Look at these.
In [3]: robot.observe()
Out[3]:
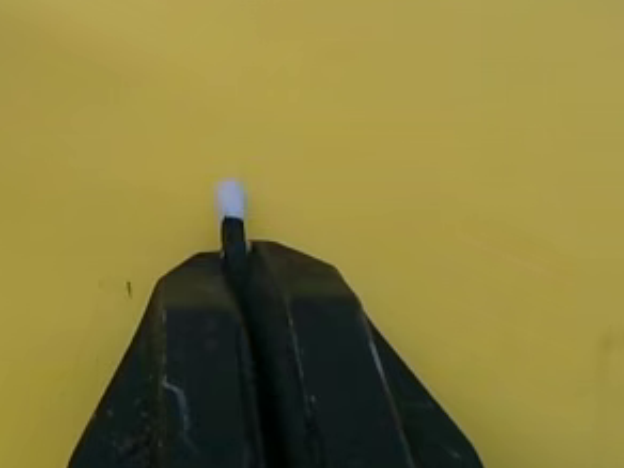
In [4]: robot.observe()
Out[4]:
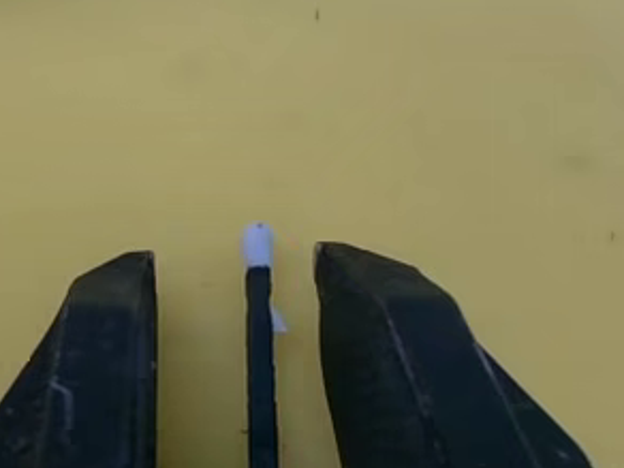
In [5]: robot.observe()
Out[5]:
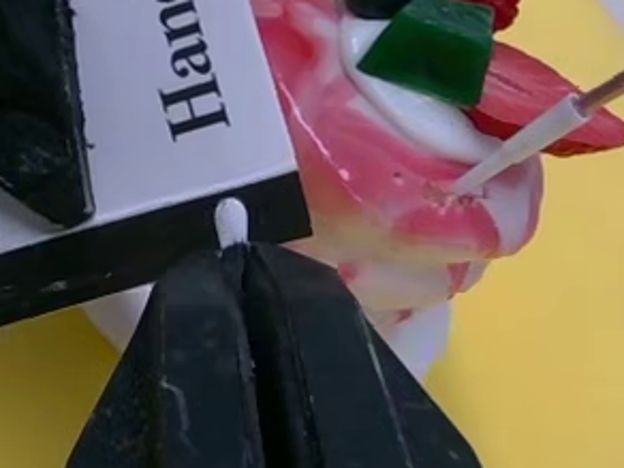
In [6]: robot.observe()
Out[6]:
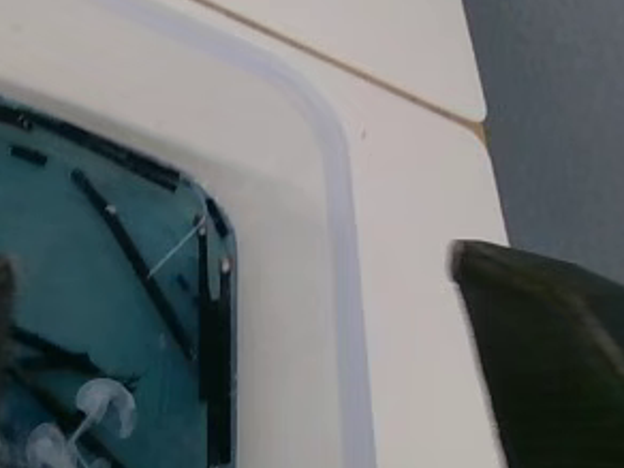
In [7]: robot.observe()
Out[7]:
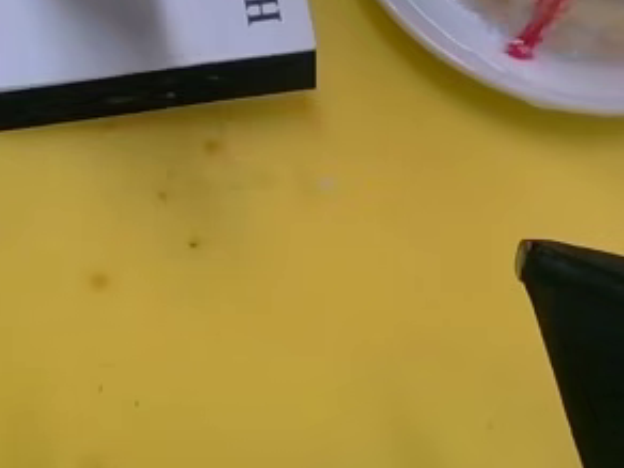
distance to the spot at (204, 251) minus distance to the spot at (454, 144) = -0.04 m
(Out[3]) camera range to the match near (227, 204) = 0.11 m
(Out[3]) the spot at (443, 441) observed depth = 0.07 m
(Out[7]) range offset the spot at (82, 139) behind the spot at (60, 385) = 0.03 m
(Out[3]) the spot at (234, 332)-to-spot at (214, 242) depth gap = 0.03 m
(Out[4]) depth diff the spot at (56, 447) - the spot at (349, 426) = -0.02 m
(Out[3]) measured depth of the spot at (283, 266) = 0.09 m
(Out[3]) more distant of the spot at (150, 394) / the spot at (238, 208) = The spot at (238, 208)
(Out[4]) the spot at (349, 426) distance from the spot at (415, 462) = 0.02 m
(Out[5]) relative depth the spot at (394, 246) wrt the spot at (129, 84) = 0.05 m
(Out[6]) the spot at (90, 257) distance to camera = 0.23 m
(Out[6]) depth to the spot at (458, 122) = 0.41 m
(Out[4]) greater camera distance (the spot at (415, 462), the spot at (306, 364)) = The spot at (306, 364)
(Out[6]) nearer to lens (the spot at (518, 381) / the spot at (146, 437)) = The spot at (518, 381)
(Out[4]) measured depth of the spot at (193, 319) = 0.10 m
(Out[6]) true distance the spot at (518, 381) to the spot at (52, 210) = 0.17 m
